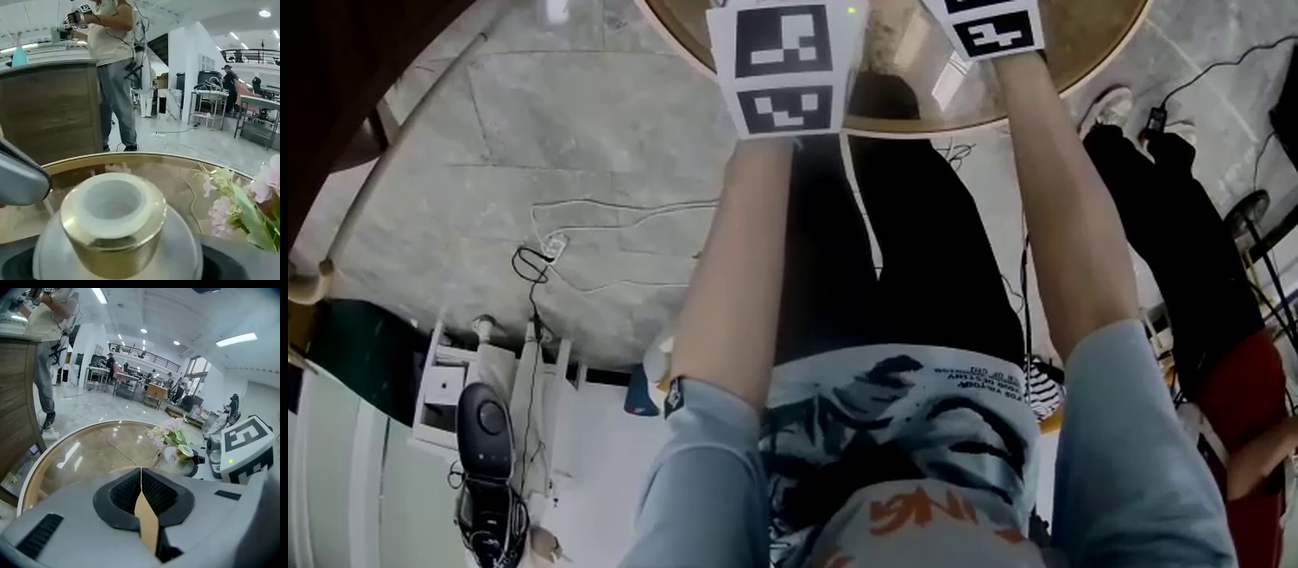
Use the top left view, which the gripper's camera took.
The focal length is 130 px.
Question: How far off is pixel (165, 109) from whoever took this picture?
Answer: 3405 millimeters.

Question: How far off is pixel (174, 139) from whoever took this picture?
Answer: 1904 millimeters.

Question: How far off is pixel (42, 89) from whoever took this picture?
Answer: 467 millimeters.

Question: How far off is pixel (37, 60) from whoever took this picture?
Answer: 3681 millimeters.

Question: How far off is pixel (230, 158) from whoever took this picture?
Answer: 1349 millimeters.

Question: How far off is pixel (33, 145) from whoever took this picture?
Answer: 492 millimeters.

